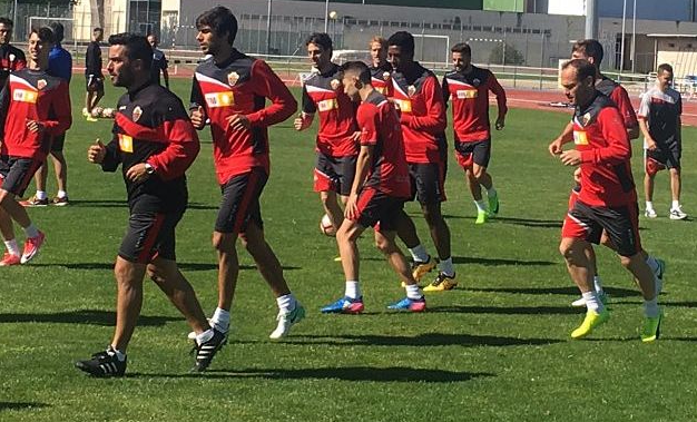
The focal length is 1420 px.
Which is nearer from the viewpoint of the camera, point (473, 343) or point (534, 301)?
point (473, 343)

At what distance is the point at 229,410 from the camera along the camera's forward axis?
7.67 metres

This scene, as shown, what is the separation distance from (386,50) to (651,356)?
465 cm

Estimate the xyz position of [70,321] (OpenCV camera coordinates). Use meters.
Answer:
(-1.98, 0.79, 10.11)

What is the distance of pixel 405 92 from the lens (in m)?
12.2

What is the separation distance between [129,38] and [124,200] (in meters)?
10.1

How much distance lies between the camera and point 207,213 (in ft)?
55.7

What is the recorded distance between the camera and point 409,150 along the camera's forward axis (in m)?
12.3

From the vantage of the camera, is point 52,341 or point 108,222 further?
point 108,222

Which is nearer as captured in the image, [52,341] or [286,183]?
[52,341]

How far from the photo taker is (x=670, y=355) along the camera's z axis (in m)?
9.49

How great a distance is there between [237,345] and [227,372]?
2.68ft

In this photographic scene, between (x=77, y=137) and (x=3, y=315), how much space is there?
16822mm

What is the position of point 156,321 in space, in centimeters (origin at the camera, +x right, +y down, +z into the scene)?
(-138, 79, 1017)

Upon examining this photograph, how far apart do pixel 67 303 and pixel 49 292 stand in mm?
540

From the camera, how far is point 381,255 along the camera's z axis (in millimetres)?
13944

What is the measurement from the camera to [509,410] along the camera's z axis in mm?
7871

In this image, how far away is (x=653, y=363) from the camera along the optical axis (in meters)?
9.22

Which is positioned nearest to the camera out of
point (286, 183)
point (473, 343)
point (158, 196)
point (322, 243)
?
point (158, 196)

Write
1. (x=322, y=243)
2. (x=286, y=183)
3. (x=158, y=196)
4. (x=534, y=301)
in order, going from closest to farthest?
(x=158, y=196)
(x=534, y=301)
(x=322, y=243)
(x=286, y=183)

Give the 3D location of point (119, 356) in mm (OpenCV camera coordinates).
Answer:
(-1337, 852, 8286)

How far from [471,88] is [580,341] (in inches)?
258

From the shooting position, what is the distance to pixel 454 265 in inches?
530
